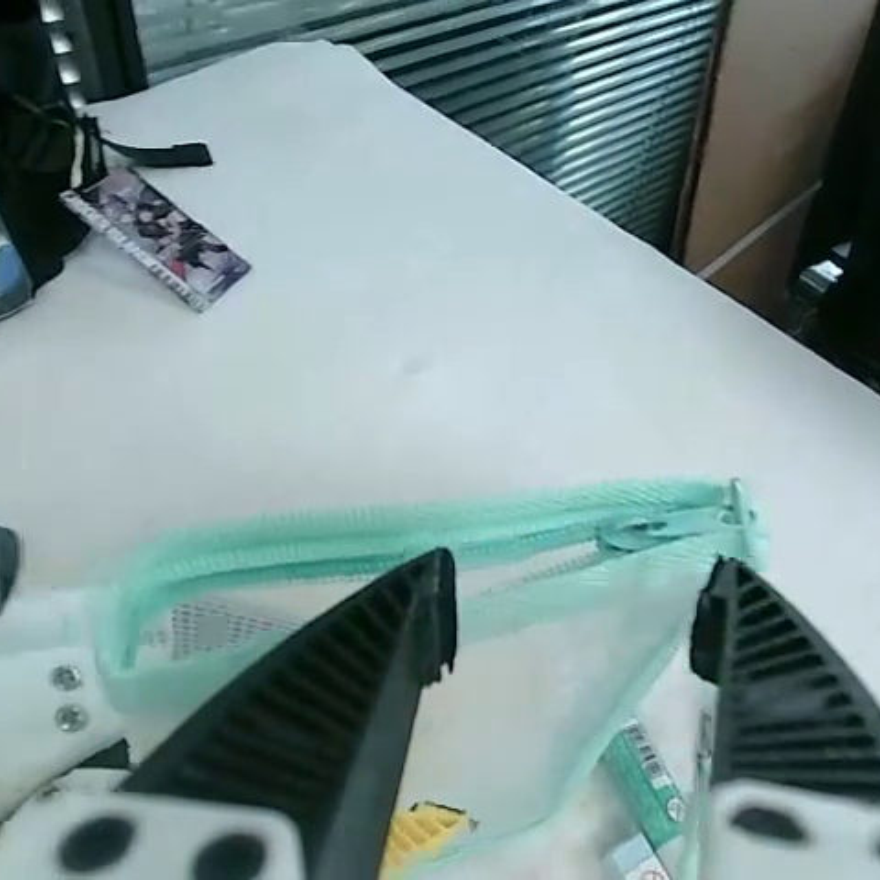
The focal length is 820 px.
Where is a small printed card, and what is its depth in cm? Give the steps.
Position in the image: (160, 241)
Opposite edges: (96, 184), (226, 290)
Span in pixels = √((226 - 96)² + (290 - 184)²) = 168 px
Physical span ≈ 9.0 cm
Distance = focal length × physical span / span in pixels = 820 × 9.0 / 168 = 43.9 cm
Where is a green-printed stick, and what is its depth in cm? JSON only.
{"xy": [648, 770], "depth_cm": 31.3}
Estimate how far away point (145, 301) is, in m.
0.47
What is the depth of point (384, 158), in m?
0.59
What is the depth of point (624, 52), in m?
1.02
